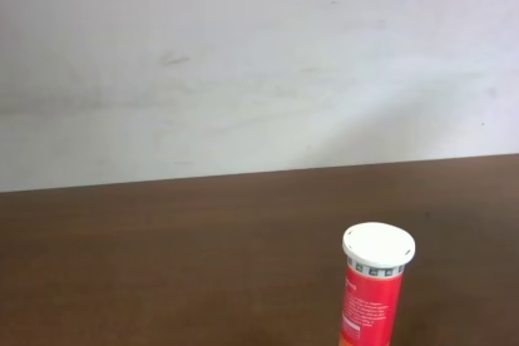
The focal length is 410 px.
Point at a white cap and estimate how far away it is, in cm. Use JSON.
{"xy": [380, 246], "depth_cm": 19.8}
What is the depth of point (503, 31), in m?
0.549
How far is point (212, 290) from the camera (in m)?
0.390
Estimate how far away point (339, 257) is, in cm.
42.4
